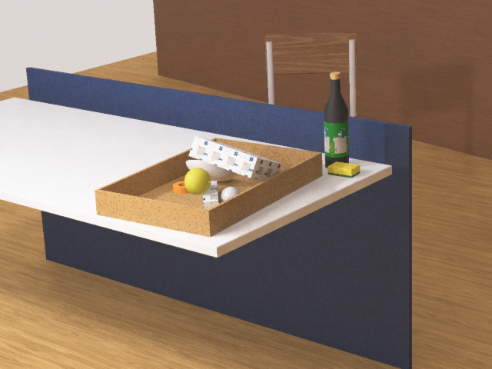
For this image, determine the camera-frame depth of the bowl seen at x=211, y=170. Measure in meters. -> Maybe 3.42 m.
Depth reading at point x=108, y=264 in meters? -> It's 4.78 m away.
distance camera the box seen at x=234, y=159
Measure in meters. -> 3.27 m from the camera.
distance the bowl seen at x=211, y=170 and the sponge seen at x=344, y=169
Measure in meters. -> Somewhere around 0.41 m.
